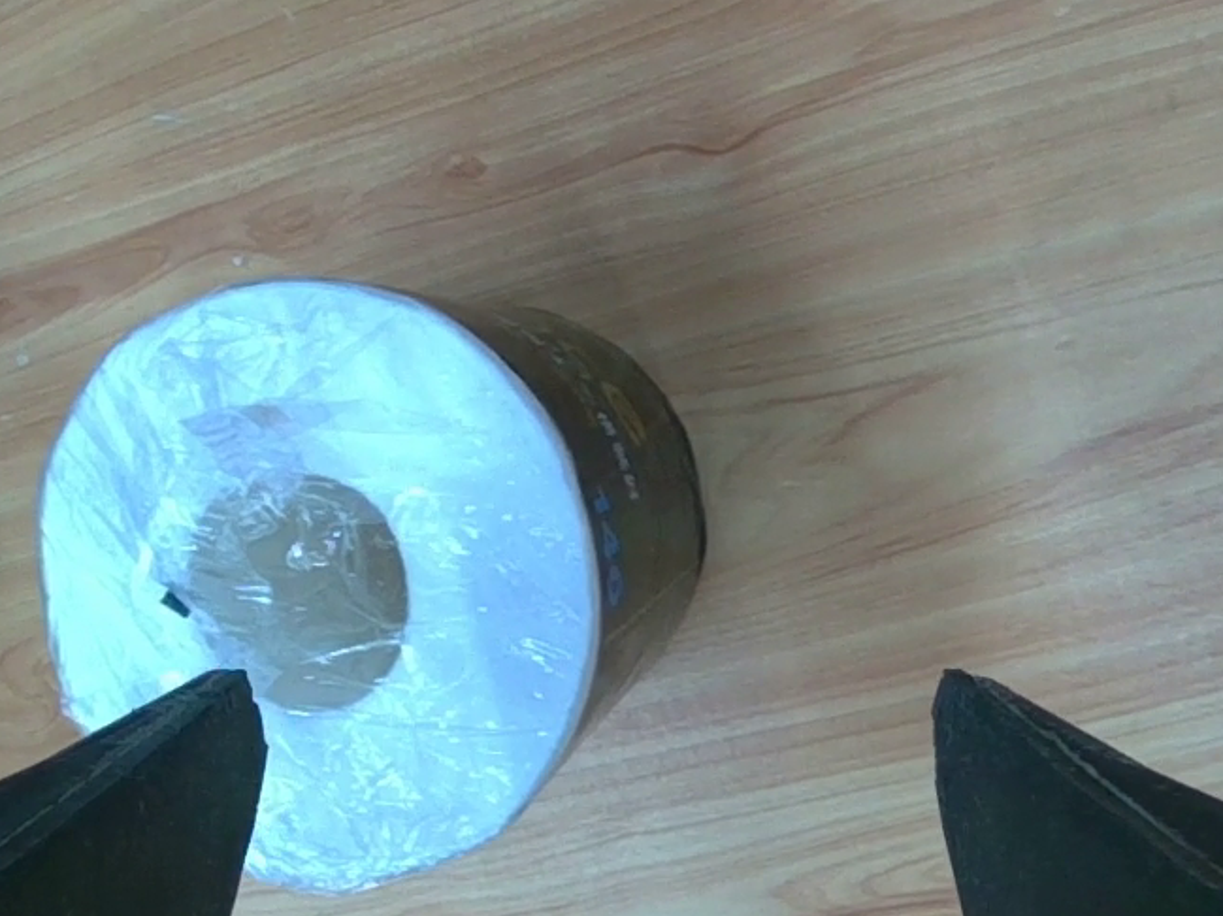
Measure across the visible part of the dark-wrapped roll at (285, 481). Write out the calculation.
True span ≈ 9.6 cm
Edges: (126, 342), (577, 735)
Apparent span = sqrt((577 - 126)^2 + (735 - 342)^2) = 598 px
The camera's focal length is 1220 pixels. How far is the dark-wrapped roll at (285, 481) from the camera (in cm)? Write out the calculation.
Distance = focal length * true span / apparent span = 1220 * 9.6 / 598 = 19.6 cm
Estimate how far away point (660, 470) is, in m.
0.245
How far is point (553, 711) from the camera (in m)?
0.187
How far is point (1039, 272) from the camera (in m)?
0.257
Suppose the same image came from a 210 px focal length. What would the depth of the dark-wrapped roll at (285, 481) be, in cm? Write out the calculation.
Distance = focal length * true span / apparent span = 210 * 9.6 / 598 = 3.4 cm
